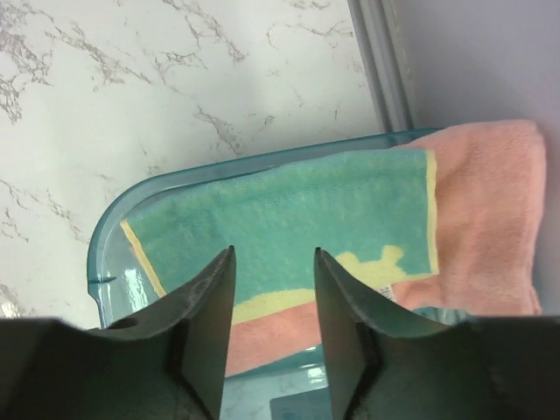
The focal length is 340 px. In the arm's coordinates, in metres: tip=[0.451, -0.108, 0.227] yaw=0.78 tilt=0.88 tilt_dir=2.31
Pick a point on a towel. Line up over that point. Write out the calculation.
Towel: pixel (491, 162)
Going straight down, the gripper lands at: (266, 237)
Gap right in the picture ≈ 0.166 m
Gap up in the picture ≈ 0.058 m
Picture right, in the arm's axes = (cos(yaw), sin(yaw)) = (cos(0.78), sin(0.78)) = (0.711, 0.703)
Picture up, in the arm's axes = (-sin(yaw), cos(yaw)) = (-0.703, 0.711)
Move = gap right · picture right + gap up · picture up = 0.166 · (0.711, 0.703) + 0.058 · (-0.703, 0.711) = (0.077, 0.158) m
New position = tip + move = (0.451, -0.108) + (0.077, 0.158) = (0.528, 0.050) m
Distance to move = √(0.077² + 0.158²) = 0.176 m
Already lined up (within 0.02 m)? 0.176 ≥ 0.02, so no
